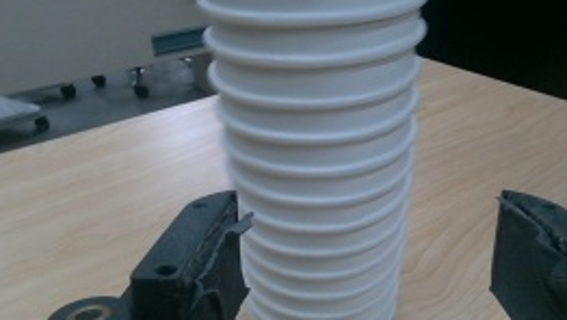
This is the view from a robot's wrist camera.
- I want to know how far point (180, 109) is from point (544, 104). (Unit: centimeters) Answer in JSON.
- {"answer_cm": 39.8}
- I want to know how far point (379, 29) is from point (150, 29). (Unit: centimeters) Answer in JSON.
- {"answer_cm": 148.2}
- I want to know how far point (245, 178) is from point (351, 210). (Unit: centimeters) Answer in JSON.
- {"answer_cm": 4.7}
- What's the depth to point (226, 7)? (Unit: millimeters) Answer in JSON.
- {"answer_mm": 166}
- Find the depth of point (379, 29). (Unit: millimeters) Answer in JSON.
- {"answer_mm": 165}
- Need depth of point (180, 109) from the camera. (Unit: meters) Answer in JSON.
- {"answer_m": 0.527}
